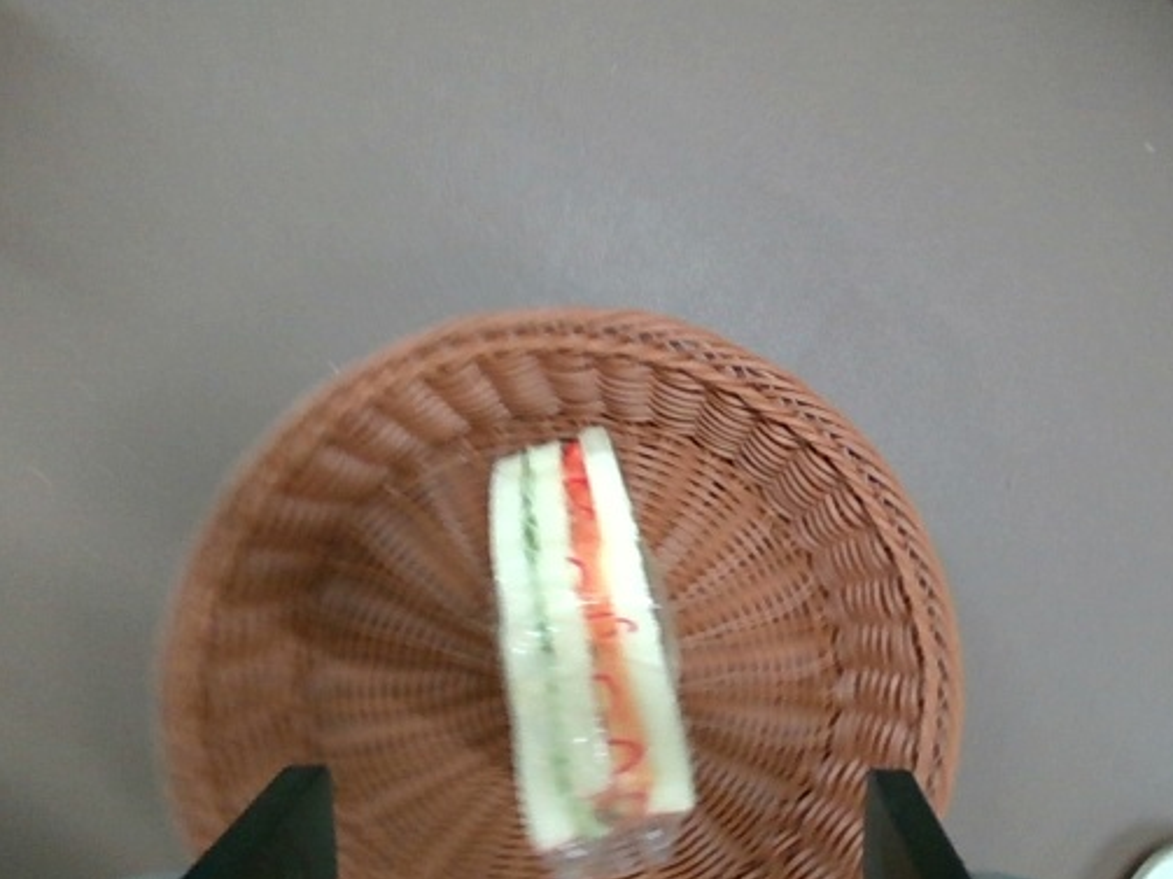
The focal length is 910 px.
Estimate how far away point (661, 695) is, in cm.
27.3
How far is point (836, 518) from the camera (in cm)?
35.0
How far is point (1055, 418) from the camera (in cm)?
39.7
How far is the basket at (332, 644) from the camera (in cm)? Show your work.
Physical size: about 29.0 cm
Edge pixels: (164, 674), (959, 674)
Size in pixels = 959 - 164 = 795 px
Depth = focal length * physical size / size in pixels = 910 * 29.0 / 795 = 33.2 cm
